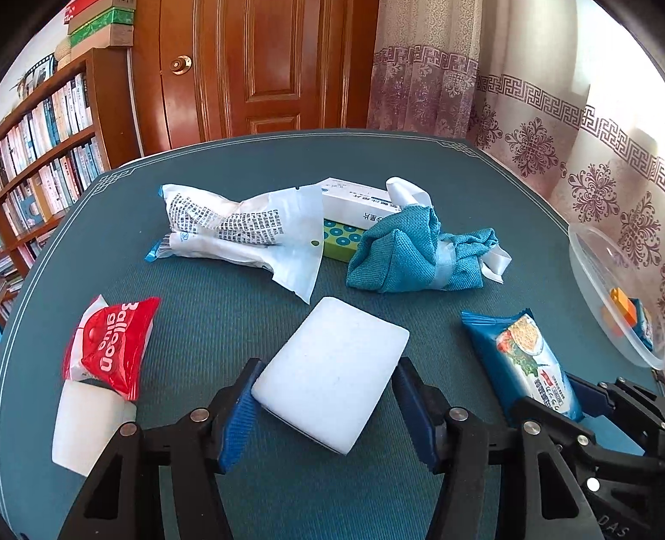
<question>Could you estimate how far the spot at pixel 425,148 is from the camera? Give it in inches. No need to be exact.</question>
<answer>16in.</answer>
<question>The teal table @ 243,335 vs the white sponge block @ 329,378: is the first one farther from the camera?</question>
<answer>Yes.</answer>
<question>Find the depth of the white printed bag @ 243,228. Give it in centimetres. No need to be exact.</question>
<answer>15cm.</answer>
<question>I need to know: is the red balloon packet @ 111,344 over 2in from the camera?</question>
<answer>Yes.</answer>
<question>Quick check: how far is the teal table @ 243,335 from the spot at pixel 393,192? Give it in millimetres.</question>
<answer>117mm.</answer>
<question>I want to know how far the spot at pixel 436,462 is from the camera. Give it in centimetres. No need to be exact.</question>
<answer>6cm.</answer>
